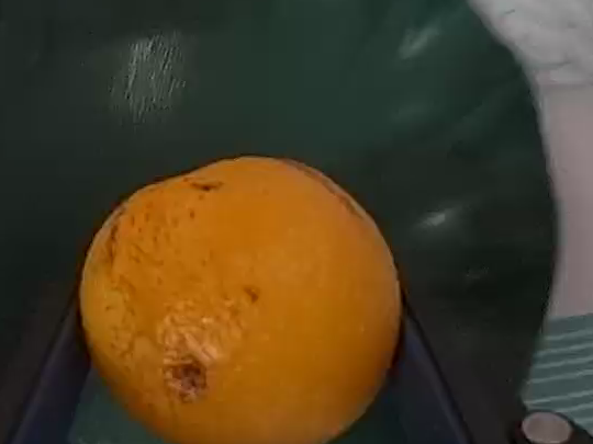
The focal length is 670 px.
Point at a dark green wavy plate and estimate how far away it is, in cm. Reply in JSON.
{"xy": [200, 24], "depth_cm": 22.4}
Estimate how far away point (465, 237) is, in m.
0.161
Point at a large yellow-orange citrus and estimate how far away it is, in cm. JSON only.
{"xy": [236, 291], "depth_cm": 9.5}
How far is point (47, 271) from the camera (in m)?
0.197
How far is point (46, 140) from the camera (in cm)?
21.9
